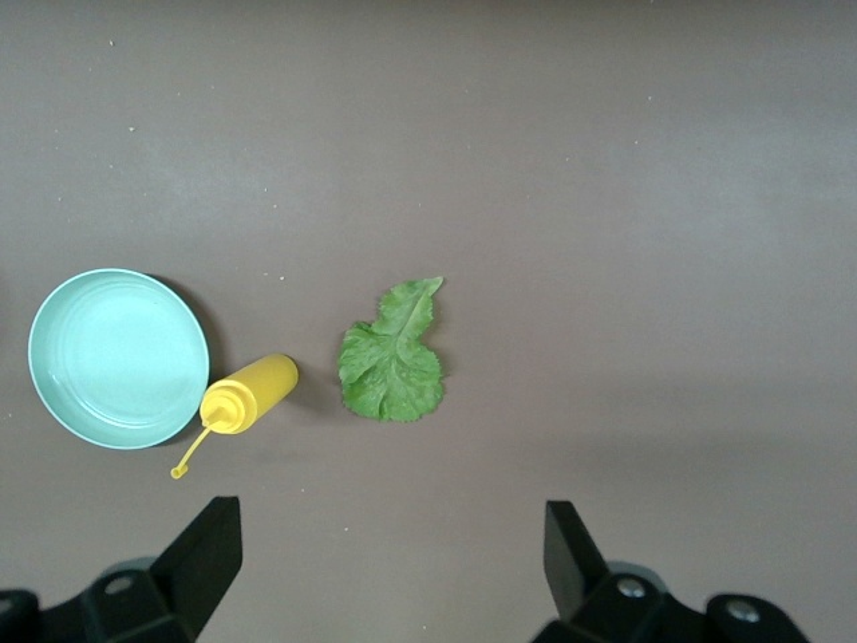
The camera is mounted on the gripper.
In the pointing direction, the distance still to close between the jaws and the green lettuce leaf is 16 inches.
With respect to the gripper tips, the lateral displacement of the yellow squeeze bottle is 6 inches to the left.
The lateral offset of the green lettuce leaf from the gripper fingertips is 1 inch to the left.
